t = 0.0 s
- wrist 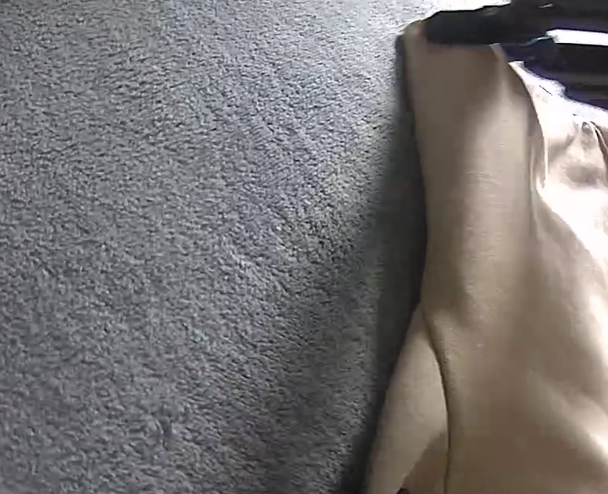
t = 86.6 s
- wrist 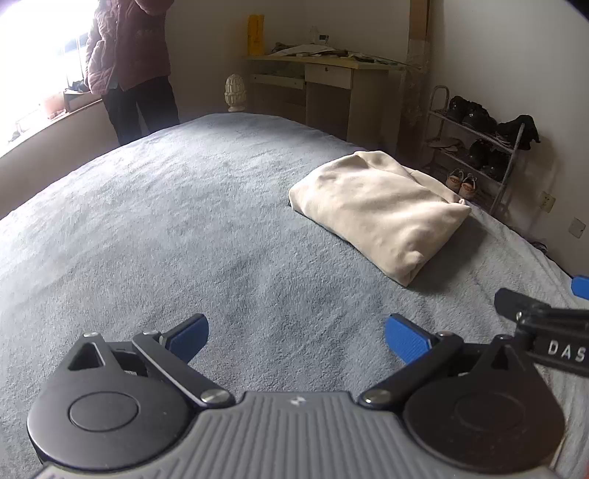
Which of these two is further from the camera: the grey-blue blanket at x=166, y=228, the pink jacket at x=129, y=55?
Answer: the pink jacket
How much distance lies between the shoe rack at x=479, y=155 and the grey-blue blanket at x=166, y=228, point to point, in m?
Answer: 1.242 m
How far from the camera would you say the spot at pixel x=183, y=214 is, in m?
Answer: 0.439 m
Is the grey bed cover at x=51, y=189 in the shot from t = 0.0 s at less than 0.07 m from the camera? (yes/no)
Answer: no
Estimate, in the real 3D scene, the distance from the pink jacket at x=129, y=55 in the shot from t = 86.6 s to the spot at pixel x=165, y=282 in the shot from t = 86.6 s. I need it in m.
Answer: 1.141 m
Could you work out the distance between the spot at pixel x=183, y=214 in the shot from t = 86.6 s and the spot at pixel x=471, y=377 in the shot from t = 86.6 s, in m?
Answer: 0.461 m
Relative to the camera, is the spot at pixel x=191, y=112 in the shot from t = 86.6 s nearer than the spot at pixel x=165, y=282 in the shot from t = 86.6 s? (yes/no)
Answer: no
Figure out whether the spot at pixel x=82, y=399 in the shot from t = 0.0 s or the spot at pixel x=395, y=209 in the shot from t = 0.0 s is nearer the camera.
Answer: the spot at pixel x=82, y=399 in the shot from t = 0.0 s
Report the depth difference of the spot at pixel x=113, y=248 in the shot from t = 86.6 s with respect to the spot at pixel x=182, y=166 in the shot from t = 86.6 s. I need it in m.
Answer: -0.192 m
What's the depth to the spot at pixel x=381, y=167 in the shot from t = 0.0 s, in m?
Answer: 0.217 m
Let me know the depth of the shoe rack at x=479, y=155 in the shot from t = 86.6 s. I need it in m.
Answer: 0.980 m
